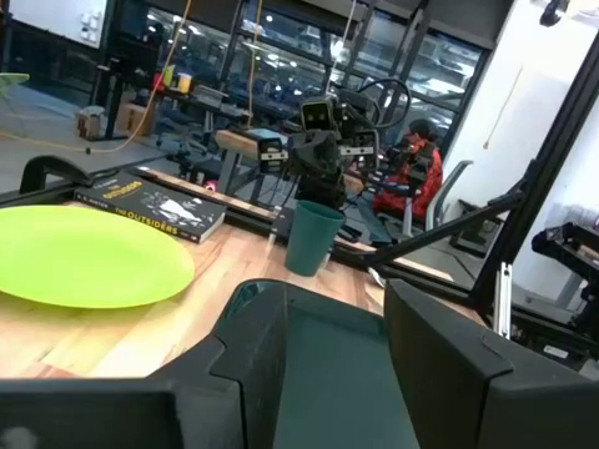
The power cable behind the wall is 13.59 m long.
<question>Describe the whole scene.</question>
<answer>A dark gripper is held over a light wooden table in a workshop or lab with large windows. Several household items sit on the table, and another robot arm stands behind it. Further back, a person in red sits near some desks and chairs.</answer>
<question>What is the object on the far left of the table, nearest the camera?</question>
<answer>It is a bright lime-green plate.</answer>
<question>From where this photo was taken, how far away is pixel column 417, row 72?</question>
<answer>~4.59 metres.</answer>
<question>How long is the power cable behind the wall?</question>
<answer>13.59 m</answer>
<question>Under 2 metres from the camera, pixel column 295, row 39? Return a boolean.</question>
<answer>False</answer>
<question>Pixel column 61, row 262 or the teal cup at pixel column 312, row 237, which one's closer?</question>
<answer>Pixel column 61, row 262.</answer>
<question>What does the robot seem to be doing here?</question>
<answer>It seems to be reaching over a wooden table with its gripper open, perhaps to handle the items on it.</answer>
